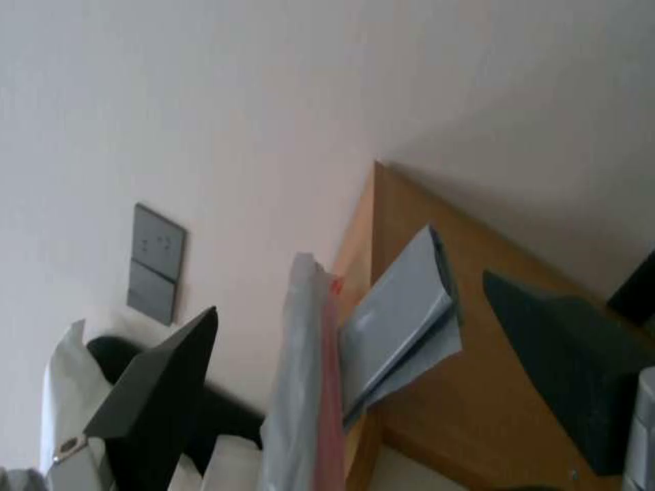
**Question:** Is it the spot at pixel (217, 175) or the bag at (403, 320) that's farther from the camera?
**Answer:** It would be the spot at pixel (217, 175).

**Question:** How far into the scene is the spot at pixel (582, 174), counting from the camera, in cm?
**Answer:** I'd estimate 41.3 cm.

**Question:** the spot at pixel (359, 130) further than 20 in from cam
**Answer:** No.

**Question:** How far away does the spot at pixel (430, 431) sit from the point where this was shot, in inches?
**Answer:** About 7.7 in.

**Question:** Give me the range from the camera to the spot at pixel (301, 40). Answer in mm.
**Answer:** It's 405 mm away.

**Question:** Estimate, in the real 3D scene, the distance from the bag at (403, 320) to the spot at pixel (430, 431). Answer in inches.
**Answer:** Somewhere around 2.3 in.

